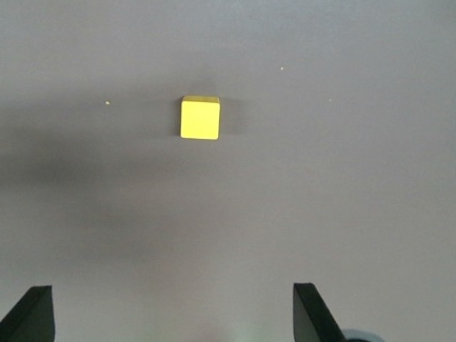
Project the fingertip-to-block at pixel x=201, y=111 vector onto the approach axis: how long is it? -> 375 millimetres.
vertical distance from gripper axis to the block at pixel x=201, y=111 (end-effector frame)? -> 59 millimetres up.
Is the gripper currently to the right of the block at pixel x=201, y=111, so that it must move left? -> No.
